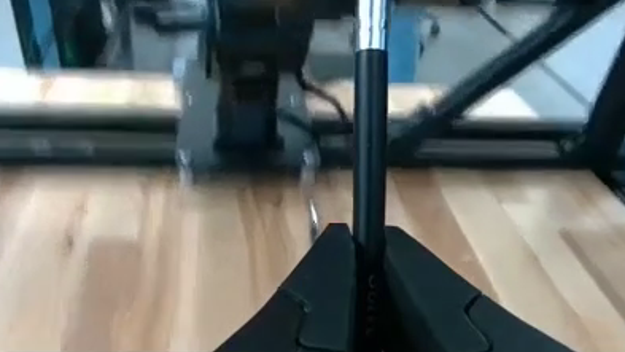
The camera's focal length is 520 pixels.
[request] Check whether the spot at pixel (336,112) lies at a greater depth than the spot at pixel (568,85). True or false?
[reply] False.
[request] Give me the range from the camera to the spot at pixel (145,101). Roughly is fine.
[reply] About 22in.
[request] Depth reading at the spot at pixel (452,207)? Roughly is fine.
[reply] About 18in.
[request] Report the depth value at the spot at pixel (148,260). Roughly is fine.
[reply] About 15in.
